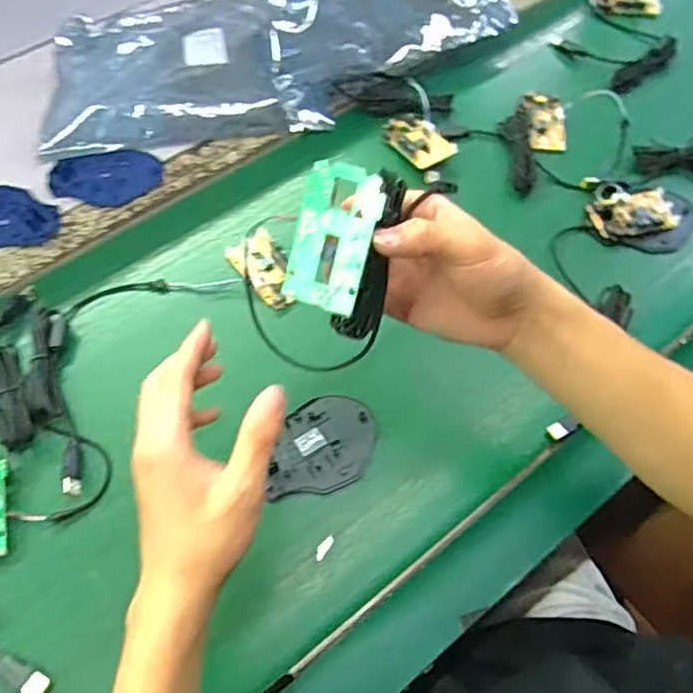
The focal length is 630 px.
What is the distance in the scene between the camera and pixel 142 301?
0.575 m

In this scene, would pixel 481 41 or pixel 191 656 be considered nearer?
pixel 191 656

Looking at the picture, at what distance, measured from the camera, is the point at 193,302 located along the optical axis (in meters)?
0.577

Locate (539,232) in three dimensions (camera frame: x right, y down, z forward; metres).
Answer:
(0.187, -0.110, 0.617)

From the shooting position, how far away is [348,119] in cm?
69.8

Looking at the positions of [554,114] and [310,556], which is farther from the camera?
[554,114]

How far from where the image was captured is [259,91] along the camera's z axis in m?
0.669

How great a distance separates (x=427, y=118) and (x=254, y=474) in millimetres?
469

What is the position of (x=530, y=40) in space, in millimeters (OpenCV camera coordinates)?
(220, -366, 769)

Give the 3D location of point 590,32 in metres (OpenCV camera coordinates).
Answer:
(0.305, -0.392, 0.803)

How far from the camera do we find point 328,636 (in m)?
0.447

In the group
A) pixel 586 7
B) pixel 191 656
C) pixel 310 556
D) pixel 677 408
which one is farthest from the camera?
pixel 586 7

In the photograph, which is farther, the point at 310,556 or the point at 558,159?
the point at 558,159

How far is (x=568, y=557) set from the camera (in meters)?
0.636

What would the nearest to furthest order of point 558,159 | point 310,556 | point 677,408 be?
point 677,408 < point 310,556 < point 558,159

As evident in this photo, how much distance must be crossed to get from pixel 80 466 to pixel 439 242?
1.089 ft

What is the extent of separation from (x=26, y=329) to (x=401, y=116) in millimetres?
429

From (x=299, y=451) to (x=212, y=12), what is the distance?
521 mm

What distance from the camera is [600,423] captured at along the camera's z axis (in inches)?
16.14

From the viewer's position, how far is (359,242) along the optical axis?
0.347 metres

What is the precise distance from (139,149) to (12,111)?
16.1 cm

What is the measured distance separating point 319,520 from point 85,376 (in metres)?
0.236

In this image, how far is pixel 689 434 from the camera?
380mm
